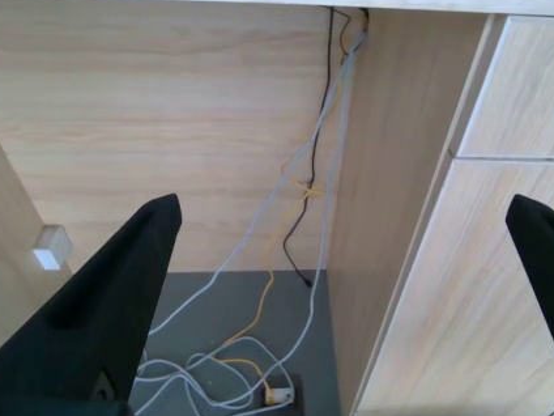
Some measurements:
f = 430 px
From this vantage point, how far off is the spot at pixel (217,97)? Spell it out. Ninety-three centimetres
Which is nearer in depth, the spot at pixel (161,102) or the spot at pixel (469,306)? The spot at pixel (469,306)
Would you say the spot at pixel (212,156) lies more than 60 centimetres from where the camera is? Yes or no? Yes
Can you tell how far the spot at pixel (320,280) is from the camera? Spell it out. One hundred twenty-six centimetres
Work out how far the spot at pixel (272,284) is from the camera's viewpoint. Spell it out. One hundred twenty-six centimetres
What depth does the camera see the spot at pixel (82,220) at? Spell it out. One hundred seventeen centimetres
